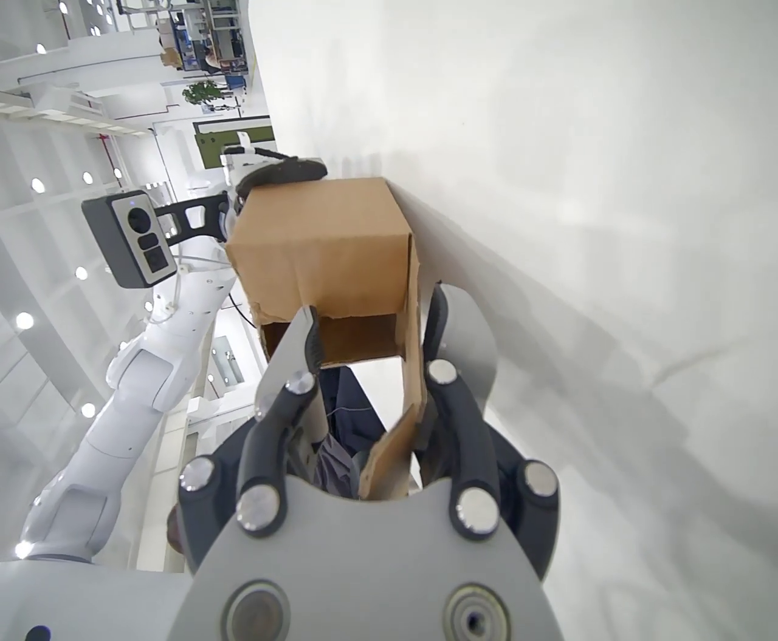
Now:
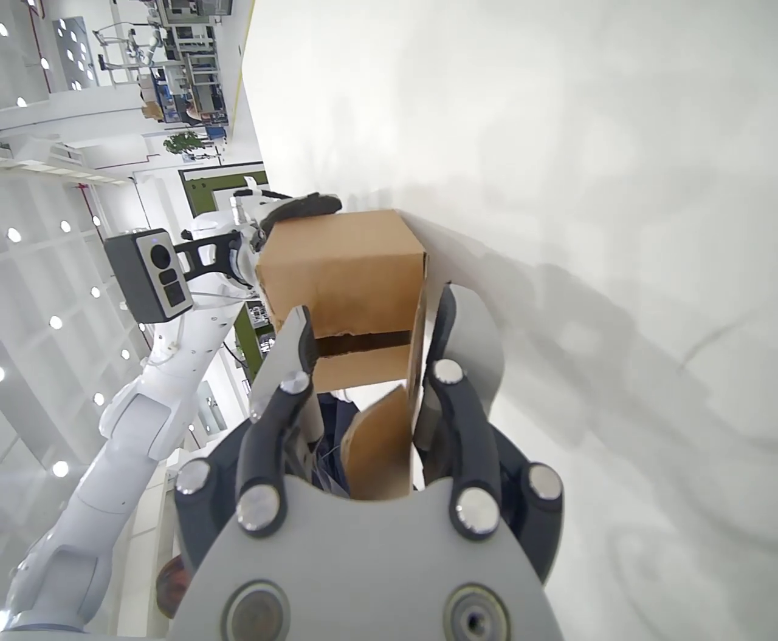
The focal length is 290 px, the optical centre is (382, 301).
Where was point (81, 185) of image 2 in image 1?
[102, 136]
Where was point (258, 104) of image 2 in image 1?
[262, 51]
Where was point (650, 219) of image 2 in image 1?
[643, 215]
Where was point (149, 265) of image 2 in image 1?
[127, 229]
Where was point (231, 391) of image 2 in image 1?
[248, 347]
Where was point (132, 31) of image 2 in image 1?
out of view
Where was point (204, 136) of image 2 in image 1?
[224, 85]
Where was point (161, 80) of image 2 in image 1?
[180, 24]
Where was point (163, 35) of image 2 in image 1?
out of view
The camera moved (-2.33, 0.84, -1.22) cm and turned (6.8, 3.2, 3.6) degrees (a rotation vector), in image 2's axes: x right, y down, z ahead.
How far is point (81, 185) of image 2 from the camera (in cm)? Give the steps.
Same point in image 1: (102, 136)
Lens distortion: too large to triangulate
Depth by eye ~ 504.6 cm
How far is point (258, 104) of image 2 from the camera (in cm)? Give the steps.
Same point in image 1: (262, 51)
Lens distortion: too large to triangulate
Depth by eye ~ 44.3 cm
